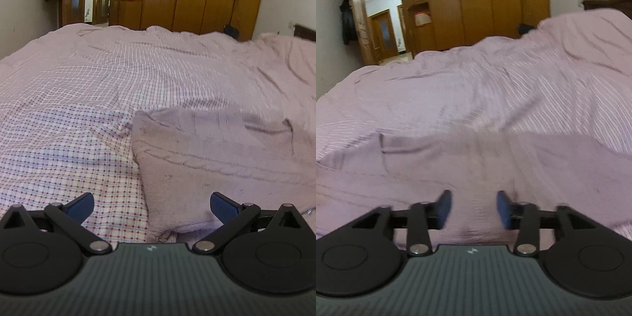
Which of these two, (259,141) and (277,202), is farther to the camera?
(259,141)

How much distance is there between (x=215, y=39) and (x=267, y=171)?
1.184 metres

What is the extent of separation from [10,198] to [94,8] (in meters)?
6.669

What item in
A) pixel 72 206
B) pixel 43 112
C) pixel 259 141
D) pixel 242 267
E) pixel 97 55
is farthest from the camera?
pixel 97 55

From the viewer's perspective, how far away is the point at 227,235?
0.225ft

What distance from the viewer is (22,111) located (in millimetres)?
232

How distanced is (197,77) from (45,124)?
382mm

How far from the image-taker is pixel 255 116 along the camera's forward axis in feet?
1.068

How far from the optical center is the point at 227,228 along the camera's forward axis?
0.241ft

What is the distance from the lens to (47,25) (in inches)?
73.13

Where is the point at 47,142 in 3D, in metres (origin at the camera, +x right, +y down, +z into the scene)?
(-0.135, -0.018, 0.194)

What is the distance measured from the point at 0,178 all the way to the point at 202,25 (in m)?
2.708

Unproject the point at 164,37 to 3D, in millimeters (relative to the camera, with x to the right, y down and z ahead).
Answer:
(46, -681, 872)

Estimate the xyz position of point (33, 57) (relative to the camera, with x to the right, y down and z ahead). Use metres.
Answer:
(-0.436, -0.353, 0.453)

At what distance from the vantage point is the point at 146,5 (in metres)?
1.757

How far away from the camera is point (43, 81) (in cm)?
31.5

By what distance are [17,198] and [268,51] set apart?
54.82 inches

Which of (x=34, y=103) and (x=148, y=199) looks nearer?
(x=148, y=199)

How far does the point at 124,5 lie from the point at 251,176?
2747mm

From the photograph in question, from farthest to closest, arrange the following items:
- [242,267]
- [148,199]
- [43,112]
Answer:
[43,112] → [148,199] → [242,267]

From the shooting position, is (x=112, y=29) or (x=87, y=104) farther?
(x=112, y=29)

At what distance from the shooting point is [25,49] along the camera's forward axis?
0.537 m

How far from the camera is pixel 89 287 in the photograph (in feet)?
0.138
